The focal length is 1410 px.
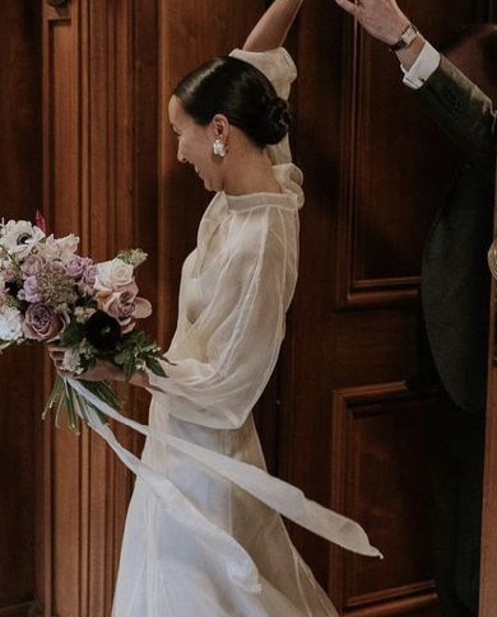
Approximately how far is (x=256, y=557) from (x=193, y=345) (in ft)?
1.63

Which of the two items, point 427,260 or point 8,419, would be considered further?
point 8,419

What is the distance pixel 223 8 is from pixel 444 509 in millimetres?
1245

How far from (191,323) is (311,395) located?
0.53 m

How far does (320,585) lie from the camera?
3.33 metres

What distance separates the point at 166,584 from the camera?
2.84m

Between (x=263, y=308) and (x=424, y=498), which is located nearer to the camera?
(x=263, y=308)

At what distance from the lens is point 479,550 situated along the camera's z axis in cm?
304

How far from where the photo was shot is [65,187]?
323cm

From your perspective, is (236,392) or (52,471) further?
(52,471)

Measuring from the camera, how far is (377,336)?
3.45 m

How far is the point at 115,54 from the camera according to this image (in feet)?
10.1

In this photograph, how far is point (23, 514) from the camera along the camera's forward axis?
11.5 ft

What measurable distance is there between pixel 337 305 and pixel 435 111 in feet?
2.40

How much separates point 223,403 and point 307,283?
0.57 metres

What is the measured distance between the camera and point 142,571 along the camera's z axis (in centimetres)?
288

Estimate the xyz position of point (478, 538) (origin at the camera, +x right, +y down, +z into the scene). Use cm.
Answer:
(51, 51, 311)

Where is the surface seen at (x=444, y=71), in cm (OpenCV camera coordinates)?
(38, -46, 270)

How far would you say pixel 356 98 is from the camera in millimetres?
3300

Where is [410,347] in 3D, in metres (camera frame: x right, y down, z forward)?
(0.41, 0.10, 3.52)

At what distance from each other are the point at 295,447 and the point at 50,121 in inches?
37.5
